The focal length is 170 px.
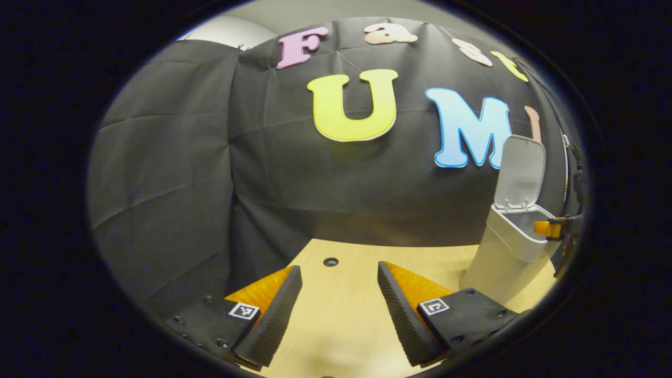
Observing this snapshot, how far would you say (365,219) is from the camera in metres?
0.67

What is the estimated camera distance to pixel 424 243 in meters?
0.61

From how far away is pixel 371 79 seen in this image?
515 mm

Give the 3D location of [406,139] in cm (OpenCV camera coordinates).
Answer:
(25.4, -22.1, 54.3)

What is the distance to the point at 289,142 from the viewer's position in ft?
2.26

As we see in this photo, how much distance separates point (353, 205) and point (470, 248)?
0.60 metres

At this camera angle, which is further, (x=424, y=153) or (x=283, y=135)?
(x=283, y=135)

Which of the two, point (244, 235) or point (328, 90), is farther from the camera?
point (244, 235)

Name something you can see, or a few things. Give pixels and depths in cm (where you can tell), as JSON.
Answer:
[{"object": "bin", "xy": [504, 257]}, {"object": "bare wooden desktop", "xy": [341, 310], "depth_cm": 37.2}]

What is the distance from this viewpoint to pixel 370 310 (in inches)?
14.19

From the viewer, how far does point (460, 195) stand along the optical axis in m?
0.52

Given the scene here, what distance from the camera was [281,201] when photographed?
775mm

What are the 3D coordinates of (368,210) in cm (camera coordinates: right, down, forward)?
(12.8, 7.7, 65.2)

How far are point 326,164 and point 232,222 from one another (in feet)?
2.26

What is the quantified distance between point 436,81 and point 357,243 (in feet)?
2.83

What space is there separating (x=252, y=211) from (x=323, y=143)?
1.903 ft

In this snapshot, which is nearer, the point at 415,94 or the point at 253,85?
the point at 415,94

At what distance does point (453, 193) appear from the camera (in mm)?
530
